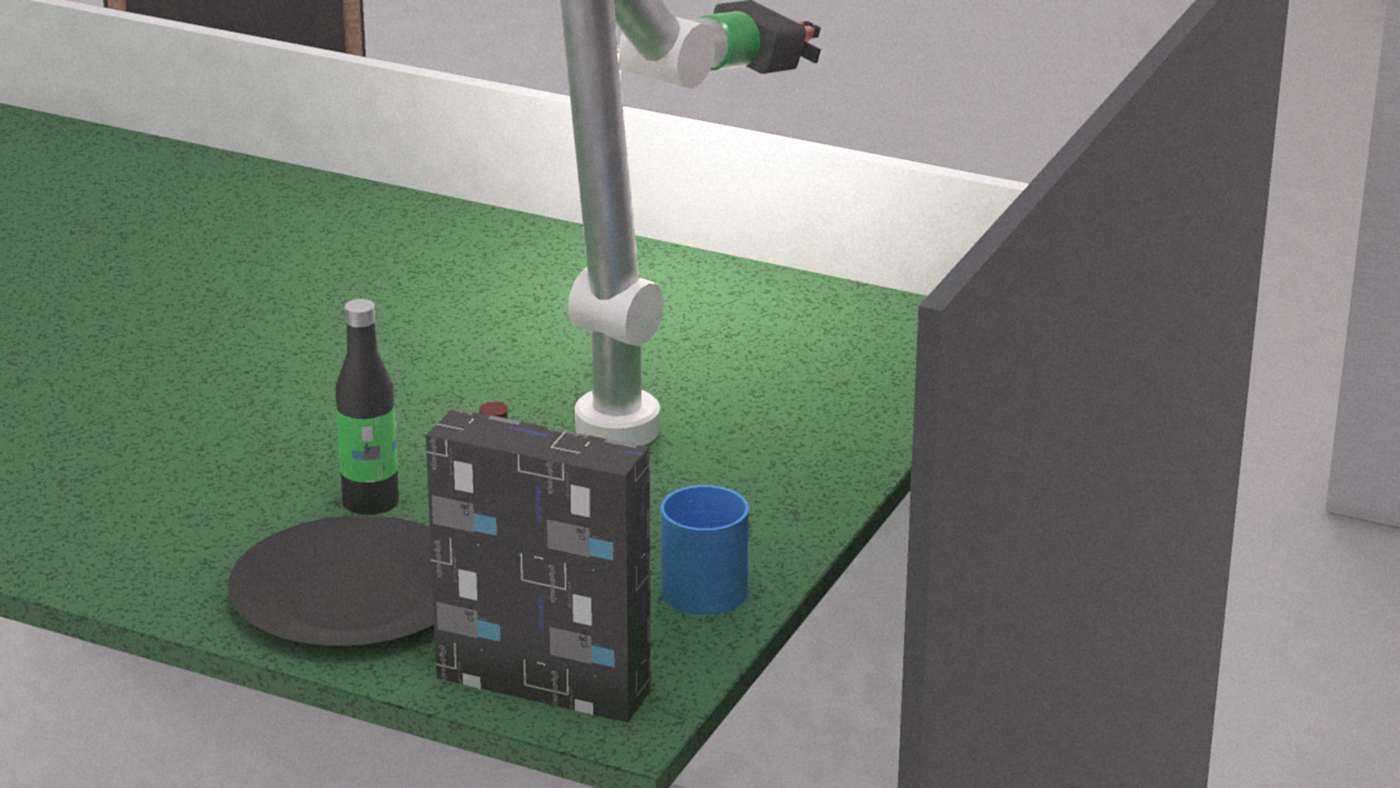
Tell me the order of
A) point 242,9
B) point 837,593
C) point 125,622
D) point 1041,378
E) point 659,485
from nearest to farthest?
point 1041,378
point 125,622
point 659,485
point 837,593
point 242,9

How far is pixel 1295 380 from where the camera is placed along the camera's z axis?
5143 millimetres

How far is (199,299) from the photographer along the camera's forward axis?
3.57 meters

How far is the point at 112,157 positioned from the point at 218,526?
3.217ft

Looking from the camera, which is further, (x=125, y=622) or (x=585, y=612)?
(x=125, y=622)

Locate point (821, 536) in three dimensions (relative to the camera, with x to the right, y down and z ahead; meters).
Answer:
(0.126, 0.148, 3.091)

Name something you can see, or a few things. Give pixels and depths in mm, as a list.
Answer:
- plate (338, 581): 3003 mm
- bottle (366, 419): 3071 mm

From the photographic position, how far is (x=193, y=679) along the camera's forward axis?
4.32 meters

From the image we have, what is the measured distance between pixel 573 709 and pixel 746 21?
852mm

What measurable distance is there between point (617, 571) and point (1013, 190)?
0.96 meters

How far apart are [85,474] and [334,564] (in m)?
0.34

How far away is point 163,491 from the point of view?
316.7cm

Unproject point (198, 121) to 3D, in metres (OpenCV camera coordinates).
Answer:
(-0.666, -0.362, 3.954)

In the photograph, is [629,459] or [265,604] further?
[265,604]

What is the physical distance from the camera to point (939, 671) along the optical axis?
2.56 metres

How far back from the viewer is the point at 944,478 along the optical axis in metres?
2.45

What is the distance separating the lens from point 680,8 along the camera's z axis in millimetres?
6686

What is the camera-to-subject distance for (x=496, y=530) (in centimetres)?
274.8
